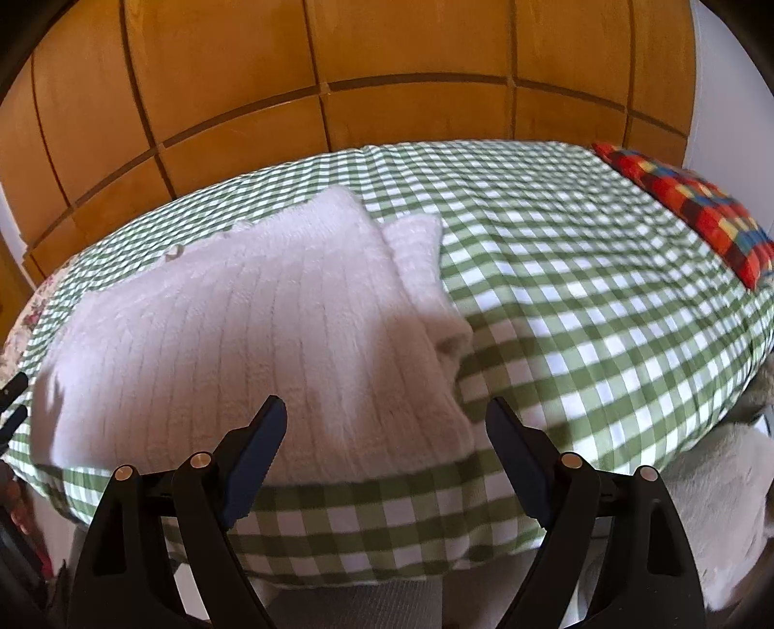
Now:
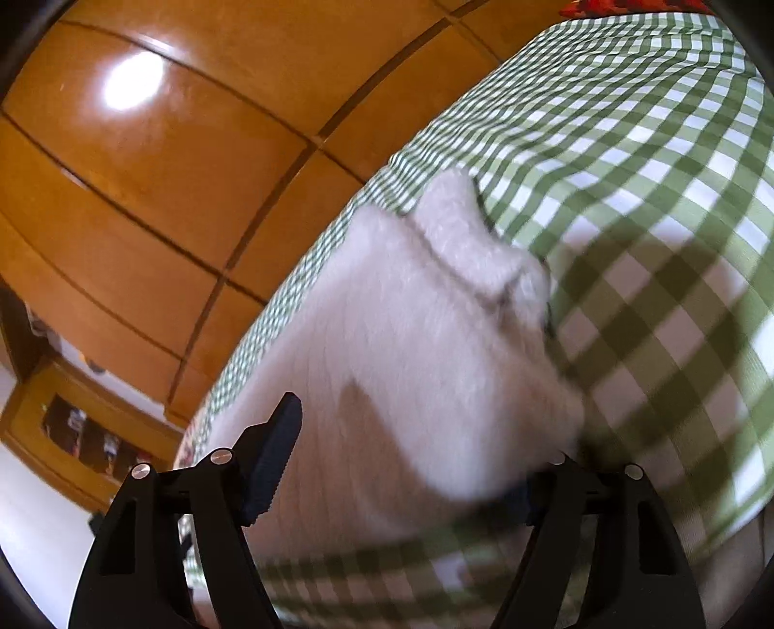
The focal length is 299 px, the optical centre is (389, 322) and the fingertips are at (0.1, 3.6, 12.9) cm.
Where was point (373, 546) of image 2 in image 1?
[275, 486]
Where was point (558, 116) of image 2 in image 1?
[530, 230]
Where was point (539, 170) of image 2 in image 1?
[496, 267]
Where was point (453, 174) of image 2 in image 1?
[434, 221]
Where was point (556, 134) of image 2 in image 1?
[521, 244]
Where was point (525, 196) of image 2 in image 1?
[476, 277]
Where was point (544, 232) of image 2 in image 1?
[480, 315]
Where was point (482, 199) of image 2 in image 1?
[442, 251]
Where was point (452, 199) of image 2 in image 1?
[427, 245]
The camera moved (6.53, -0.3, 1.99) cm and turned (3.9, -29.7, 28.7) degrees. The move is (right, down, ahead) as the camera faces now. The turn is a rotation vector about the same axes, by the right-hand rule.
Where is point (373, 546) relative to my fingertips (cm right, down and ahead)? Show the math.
Match in image 1: (275, 486)
Lens distortion: large, but it mostly cancels out here
With the camera's turn undone = (275, 486) rotated by (-3.9, 29.7, -28.7) degrees = (531, 513)
Disparity in x = 531 − 373 = 158 px
Pixels from centre = 531 − 389 = 142 px
Depth = (focal length × move right − pixels from centre × move ahead) / disparity = (299 × 6.53 − 142 × 1.99) / 158 = (1952.47 − 282.58) / 158 = 1669.89 / 158 = 10.6 cm
Right of the camera ≈ -0.7 cm
Down from the camera ≈ 10.0 cm
From the fingertips = (right, down, depth) − fingertips = (-0.7, 10.0, 10.6) − (0.1, 3.6, 12.9) = (-0.8, 6.4, -2.3) cm
Between the fingers? no
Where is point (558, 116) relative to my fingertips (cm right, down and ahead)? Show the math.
Match in image 1: (530, 230)
Lens distortion: too large to triangulate
Depth by eye ≈ 16.6 cm
Right of the camera ≈ 13.5 cm
Down from the camera ≈ -16.4 cm
From the fingertips = (right, down, depth) − fingertips = (13.5, -16.4, 16.6) − (0.1, 3.6, 12.9) = (13.4, -20.0, 3.7) cm
Between the fingers? no
